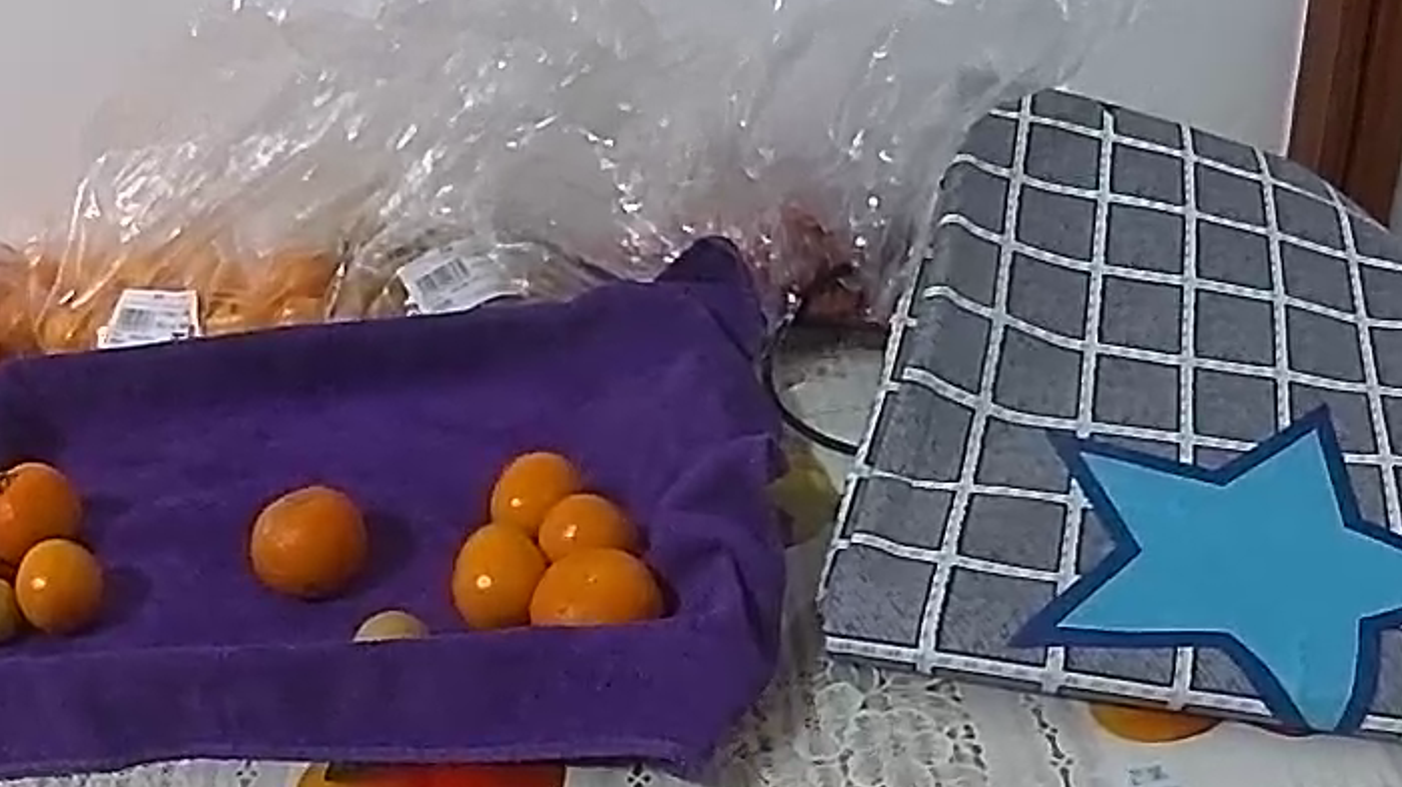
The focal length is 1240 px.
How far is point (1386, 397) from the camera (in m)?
0.459
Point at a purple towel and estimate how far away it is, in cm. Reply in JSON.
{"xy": [639, 385], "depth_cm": 49.4}
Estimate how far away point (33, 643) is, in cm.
38.7
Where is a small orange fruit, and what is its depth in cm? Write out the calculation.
Position in the image: (593, 583)
Endpoints: (535, 587), (657, 587)
Apparent size = 657 - 535 = 122 px
Actual size ≈ 3.8 cm
Distance = focal length * actual size / apparent size = 1240 * 3.8 / 122 = 38.6 cm
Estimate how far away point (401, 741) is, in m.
0.350
